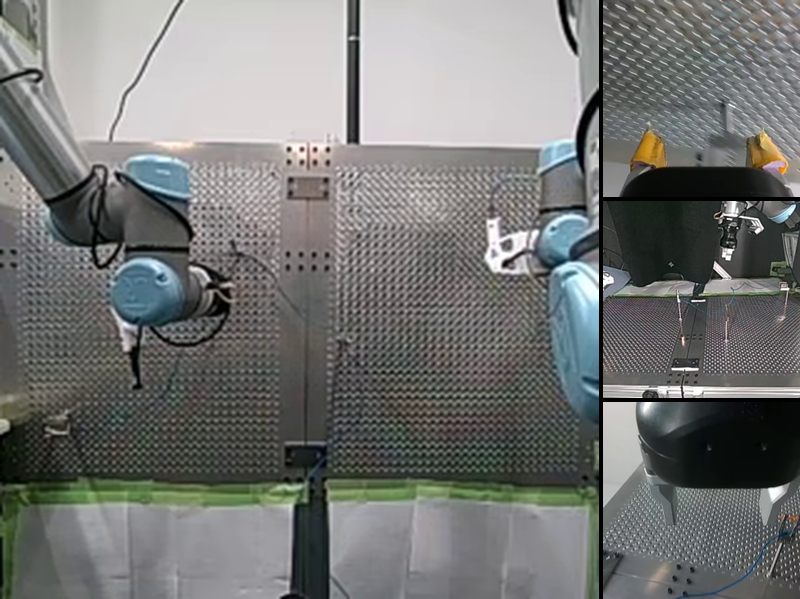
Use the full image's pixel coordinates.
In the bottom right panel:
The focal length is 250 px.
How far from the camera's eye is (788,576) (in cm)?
53.3

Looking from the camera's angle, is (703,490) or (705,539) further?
(703,490)

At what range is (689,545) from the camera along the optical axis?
0.59m

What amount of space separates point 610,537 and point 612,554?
62 mm

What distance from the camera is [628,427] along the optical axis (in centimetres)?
162.6

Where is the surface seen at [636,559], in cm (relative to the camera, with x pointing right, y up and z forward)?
(-14.4, -13.0, 54.9)

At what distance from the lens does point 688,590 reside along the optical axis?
49.2 cm

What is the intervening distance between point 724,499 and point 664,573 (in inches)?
12.20

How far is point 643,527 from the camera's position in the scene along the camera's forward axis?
628 mm

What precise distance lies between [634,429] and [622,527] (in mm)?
1154

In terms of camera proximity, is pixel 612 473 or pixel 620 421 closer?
pixel 620 421

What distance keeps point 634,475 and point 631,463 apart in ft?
3.38

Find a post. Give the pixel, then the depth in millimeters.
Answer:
(774, 560), 504 millimeters

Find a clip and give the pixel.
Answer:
(787, 532)

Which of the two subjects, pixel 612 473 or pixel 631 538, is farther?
pixel 612 473

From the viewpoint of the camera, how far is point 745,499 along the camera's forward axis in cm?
74.8

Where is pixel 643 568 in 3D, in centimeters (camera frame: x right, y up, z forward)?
(-12.3, -14.6, 52.8)

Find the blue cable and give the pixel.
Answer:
(760, 557)

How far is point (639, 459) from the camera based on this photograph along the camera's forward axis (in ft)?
5.78

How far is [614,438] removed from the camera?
1.70 meters
